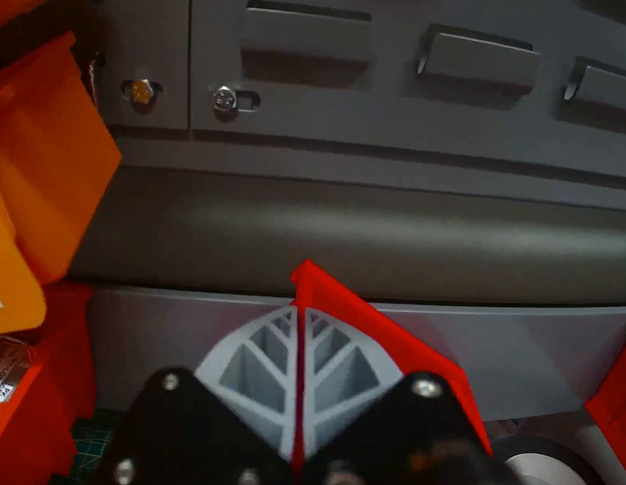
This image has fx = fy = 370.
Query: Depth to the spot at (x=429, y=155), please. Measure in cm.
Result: 16.4 cm, roughly.
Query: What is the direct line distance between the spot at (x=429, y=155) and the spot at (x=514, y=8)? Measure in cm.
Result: Estimated: 7.0 cm.
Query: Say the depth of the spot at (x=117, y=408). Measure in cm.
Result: 18.0 cm.
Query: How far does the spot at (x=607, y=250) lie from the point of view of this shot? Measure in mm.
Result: About 194 mm.
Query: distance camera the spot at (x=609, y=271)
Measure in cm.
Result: Around 19.5 cm.
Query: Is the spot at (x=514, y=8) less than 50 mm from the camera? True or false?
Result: false
